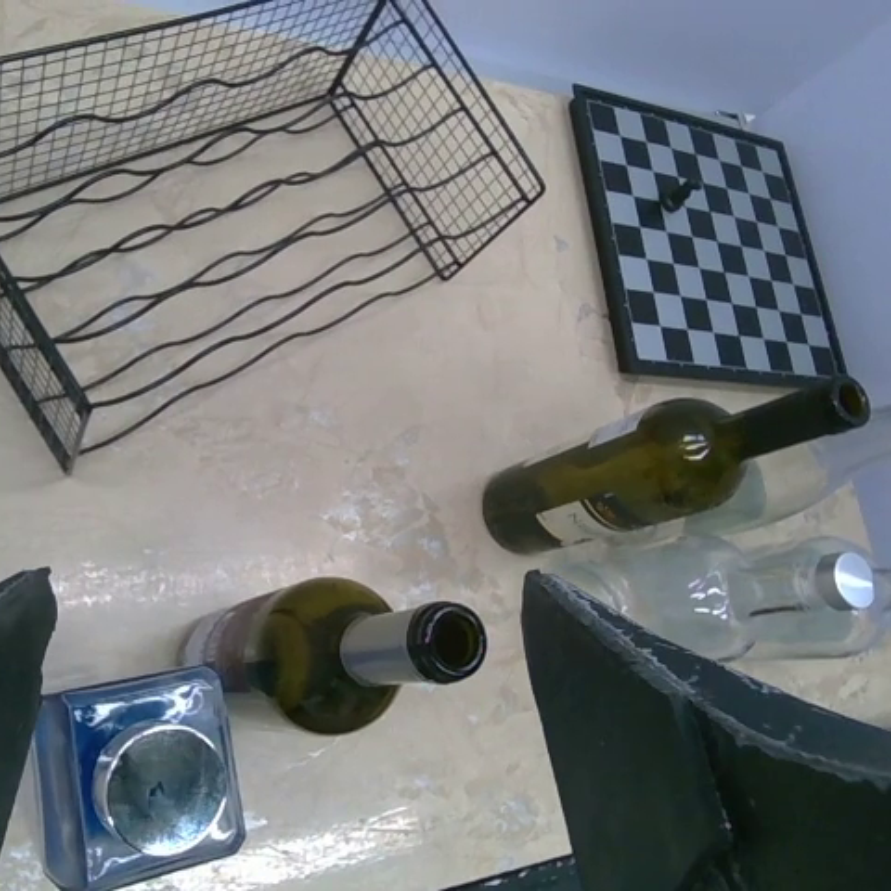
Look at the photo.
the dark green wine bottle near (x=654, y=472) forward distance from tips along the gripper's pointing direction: 23.6 cm.
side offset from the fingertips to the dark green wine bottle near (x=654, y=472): Right 20.8 cm.
